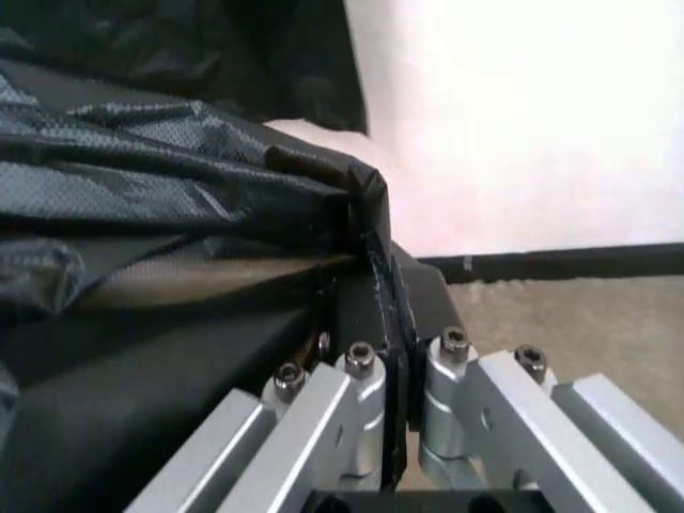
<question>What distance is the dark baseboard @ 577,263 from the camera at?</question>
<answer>approximately 51.2 centimeters</answer>
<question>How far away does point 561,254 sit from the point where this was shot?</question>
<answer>approximately 51.0 centimeters</answer>
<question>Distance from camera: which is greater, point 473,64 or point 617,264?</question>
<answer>point 617,264</answer>
